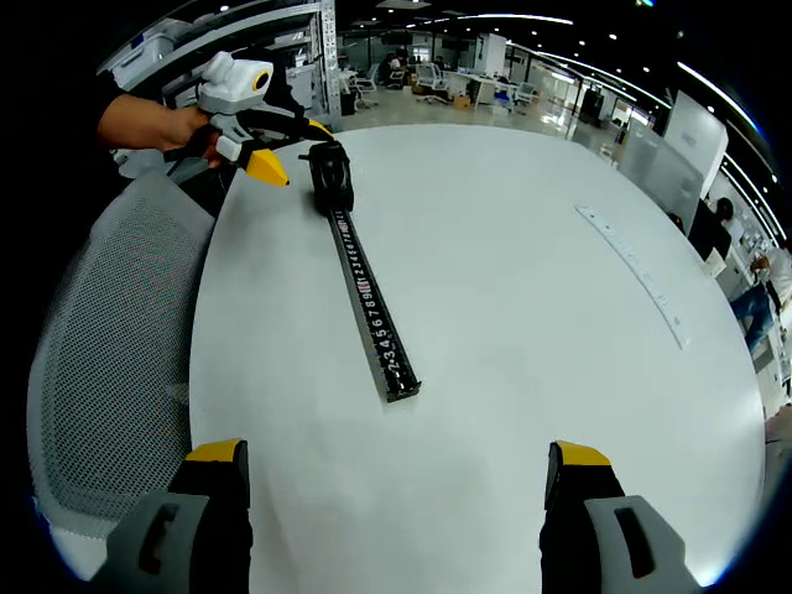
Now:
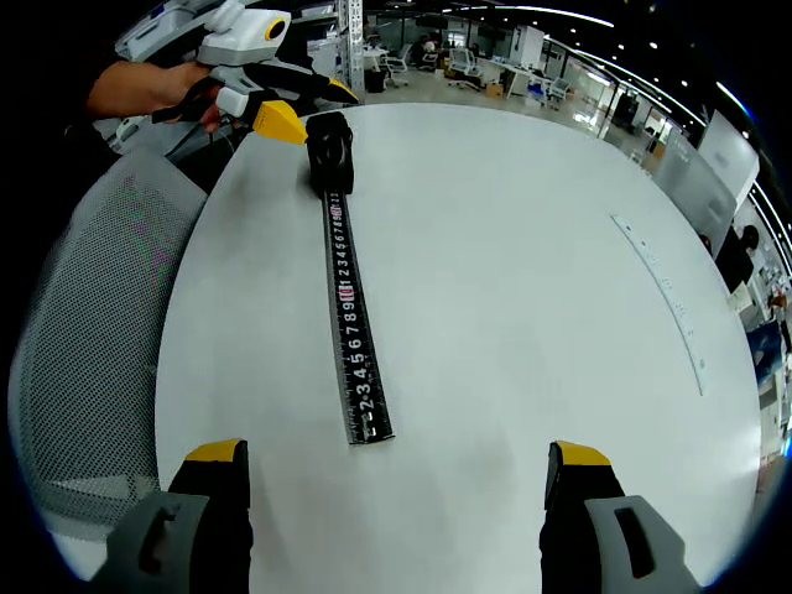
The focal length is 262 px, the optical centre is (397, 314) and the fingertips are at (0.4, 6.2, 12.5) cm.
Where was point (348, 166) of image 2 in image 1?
[349, 188]
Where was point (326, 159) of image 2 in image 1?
[330, 182]
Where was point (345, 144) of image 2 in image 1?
[346, 168]
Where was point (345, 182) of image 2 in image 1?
[347, 202]
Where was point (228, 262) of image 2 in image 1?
[243, 278]
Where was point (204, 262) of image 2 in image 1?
[221, 279]
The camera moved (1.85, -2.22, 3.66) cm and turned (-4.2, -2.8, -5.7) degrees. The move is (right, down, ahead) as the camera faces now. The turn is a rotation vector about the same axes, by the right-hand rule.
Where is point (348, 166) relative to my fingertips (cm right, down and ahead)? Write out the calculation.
Same point in image 1: (349, 188)
Lens distortion: too large to triangulate
Depth by eye ≈ 24.0 cm
Right of the camera ≈ -5.2 cm
Down from the camera ≈ -15.5 cm
From the fingertips = (right, down, depth) − fingertips = (-5.2, -15.5, 24.0) − (0.4, 6.2, 12.5) = (-5.6, -21.7, 11.5) cm
Between the fingers? no
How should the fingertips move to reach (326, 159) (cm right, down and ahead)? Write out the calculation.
Same point in image 1: (330, 182)
Lens distortion: too large to triangulate
Depth by eye ≈ 22.6 cm
Right of the camera ≈ -7.3 cm
Down from the camera ≈ -15.8 cm
From the fingertips = (right, down, depth) − fingertips = (-7.3, -15.8, 22.6) − (0.4, 6.2, 12.5) = (-7.7, -22.0, 10.1) cm
Between the fingers? no
